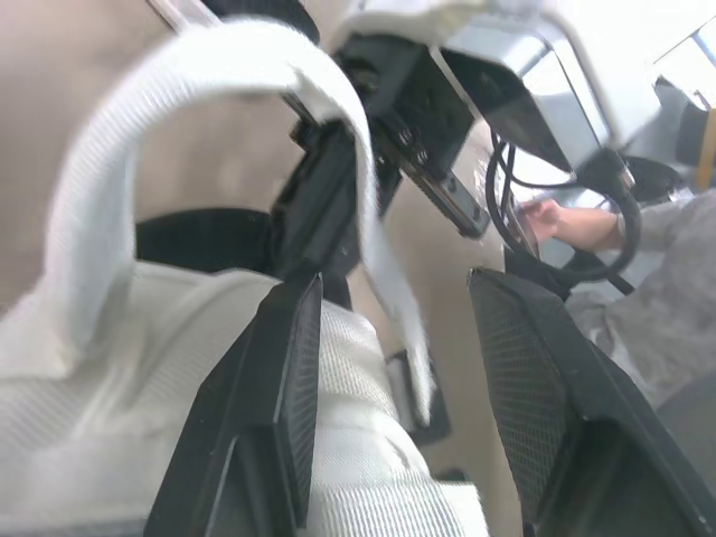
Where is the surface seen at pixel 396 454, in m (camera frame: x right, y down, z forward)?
(0.007, 0.037, 0.086)

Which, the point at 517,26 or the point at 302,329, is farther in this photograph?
the point at 517,26

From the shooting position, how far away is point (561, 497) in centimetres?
6.4

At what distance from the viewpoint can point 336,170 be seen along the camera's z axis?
0.492 feet

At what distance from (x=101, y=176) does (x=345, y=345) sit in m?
0.07

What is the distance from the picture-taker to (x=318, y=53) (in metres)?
0.08

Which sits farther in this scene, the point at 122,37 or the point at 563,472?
the point at 122,37

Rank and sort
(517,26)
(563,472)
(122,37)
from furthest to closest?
1. (122,37)
2. (517,26)
3. (563,472)

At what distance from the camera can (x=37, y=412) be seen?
0.07 metres

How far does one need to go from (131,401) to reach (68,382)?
0.44 inches

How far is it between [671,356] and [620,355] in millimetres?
81

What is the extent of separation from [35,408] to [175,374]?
0.02m

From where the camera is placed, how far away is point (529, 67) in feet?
0.32

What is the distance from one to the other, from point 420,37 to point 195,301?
10.5 cm

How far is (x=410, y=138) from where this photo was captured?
144mm

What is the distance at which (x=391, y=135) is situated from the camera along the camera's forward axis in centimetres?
14.3

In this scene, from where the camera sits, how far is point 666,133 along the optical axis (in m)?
0.29

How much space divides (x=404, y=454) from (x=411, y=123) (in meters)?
0.10

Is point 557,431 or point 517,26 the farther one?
point 517,26

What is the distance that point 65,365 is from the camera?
0.254ft

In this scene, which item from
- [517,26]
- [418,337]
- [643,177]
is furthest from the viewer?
[643,177]

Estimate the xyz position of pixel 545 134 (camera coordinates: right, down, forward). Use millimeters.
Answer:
(48, -34, 114)

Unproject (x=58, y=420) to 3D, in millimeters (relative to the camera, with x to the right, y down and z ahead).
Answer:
(-52, 27, 75)
